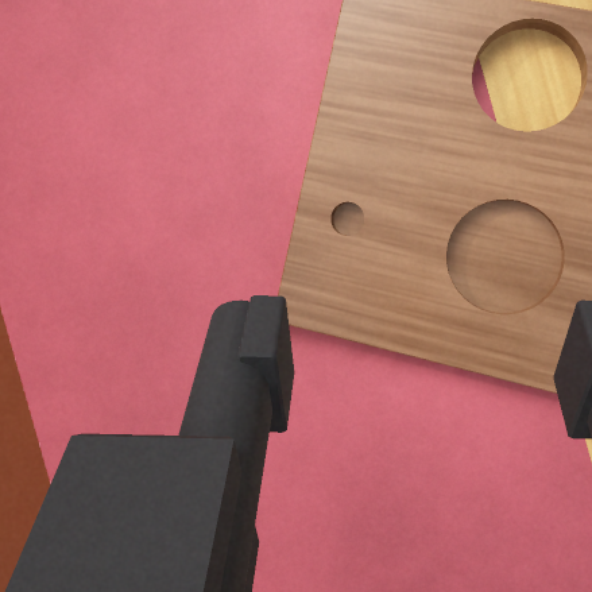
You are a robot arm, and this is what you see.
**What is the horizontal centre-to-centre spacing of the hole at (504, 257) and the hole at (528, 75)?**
6.3 cm

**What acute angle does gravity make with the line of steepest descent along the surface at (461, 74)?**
90°

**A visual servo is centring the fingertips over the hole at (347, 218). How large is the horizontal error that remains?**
4.2 cm

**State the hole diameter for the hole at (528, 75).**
3.8 cm

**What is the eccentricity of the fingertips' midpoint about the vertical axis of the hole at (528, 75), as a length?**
8.0 cm

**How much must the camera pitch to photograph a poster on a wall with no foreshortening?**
75°

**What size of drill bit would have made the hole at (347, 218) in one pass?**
1.2 cm

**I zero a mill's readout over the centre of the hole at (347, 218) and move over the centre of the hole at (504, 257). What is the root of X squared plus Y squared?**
5.6 cm

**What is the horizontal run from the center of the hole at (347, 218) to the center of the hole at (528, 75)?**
7.9 cm

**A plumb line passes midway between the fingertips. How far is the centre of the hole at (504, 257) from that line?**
2.5 cm

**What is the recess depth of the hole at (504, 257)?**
0.6 cm

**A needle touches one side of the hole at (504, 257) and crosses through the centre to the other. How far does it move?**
4.0 cm

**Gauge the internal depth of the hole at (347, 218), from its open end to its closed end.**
0.5 cm

